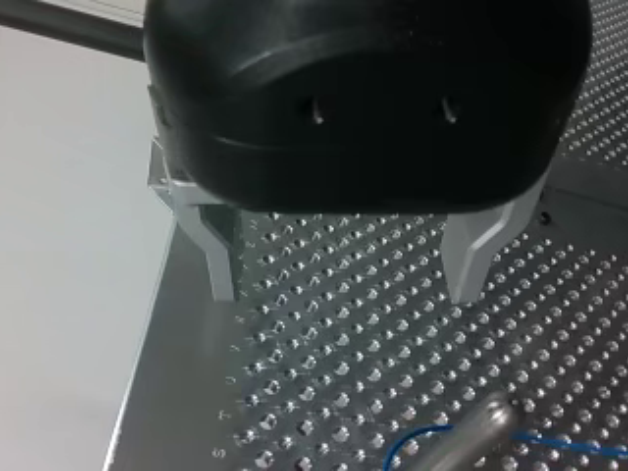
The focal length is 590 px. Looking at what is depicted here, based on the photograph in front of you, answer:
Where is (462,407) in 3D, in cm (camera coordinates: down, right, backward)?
(10.2, 8.8, -35.2)

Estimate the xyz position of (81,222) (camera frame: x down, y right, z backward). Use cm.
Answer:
(-0.8, -15.4, -39.4)

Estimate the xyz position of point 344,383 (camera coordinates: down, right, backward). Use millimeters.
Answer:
(85, 17, -339)

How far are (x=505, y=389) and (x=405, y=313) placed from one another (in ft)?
0.251

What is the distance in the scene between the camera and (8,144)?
42.6cm

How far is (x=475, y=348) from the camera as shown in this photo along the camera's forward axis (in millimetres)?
386

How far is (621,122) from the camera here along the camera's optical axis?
25.58 inches

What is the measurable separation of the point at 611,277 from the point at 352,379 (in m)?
0.252

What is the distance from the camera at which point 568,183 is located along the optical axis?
1.782ft

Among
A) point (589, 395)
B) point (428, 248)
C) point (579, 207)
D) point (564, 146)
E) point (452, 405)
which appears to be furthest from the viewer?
point (564, 146)

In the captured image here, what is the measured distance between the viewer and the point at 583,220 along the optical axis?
1.683 feet

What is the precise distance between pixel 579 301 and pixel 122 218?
13.15 inches

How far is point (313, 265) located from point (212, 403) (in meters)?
0.119

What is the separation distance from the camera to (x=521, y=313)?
42.0 cm

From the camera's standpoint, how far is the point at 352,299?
1.255ft

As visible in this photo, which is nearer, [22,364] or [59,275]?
[22,364]

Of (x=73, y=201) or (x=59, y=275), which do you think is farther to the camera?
(x=73, y=201)

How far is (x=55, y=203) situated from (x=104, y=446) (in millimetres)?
179

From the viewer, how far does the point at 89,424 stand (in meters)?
0.299

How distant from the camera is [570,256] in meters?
0.475

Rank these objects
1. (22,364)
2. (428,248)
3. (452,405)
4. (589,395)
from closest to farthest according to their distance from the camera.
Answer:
(22,364) < (452,405) < (589,395) < (428,248)

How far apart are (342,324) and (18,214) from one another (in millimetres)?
220

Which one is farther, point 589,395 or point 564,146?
point 564,146
